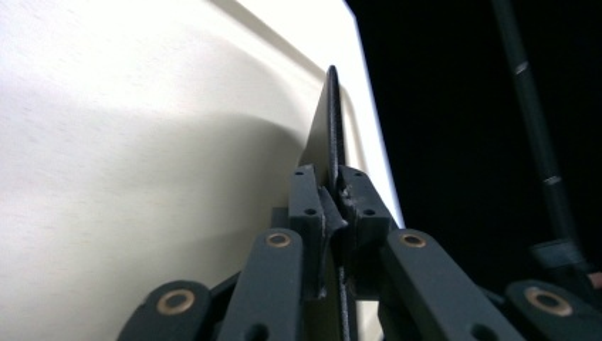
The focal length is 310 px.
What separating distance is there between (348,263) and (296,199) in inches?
0.90

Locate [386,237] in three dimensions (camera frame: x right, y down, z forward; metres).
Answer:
(0.020, 0.016, 0.072)

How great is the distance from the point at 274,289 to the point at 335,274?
0.04m

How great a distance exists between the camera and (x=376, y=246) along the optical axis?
7.8cm

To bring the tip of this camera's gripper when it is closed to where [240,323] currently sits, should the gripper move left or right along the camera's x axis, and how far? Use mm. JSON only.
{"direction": "left", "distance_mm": 19}

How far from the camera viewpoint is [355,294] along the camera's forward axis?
3.25 inches

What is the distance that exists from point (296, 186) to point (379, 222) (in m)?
0.03

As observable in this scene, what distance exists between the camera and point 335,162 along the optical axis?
0.12 metres

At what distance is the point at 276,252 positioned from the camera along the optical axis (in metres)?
0.07

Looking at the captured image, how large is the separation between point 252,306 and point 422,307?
0.03 meters

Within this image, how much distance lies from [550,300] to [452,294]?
1.8 centimetres

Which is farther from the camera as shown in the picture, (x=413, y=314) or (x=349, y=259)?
(x=349, y=259)

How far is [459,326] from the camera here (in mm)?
47

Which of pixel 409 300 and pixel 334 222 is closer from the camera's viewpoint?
pixel 409 300

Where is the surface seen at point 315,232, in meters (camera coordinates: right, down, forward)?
(0.004, 0.016, 0.080)

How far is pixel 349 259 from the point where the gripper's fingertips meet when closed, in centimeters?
3.6

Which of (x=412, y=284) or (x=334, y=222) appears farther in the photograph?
(x=334, y=222)

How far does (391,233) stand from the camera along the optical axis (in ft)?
0.24

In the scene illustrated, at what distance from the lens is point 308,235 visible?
0.08 metres

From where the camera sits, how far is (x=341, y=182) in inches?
4.33

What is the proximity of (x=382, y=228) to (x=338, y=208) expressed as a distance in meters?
0.02

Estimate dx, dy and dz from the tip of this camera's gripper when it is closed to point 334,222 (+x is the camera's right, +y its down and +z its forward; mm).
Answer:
(0, 7, -25)

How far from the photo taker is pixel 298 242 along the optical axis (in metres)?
0.07

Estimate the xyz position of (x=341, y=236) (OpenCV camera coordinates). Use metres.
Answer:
(0.011, 0.019, 0.088)
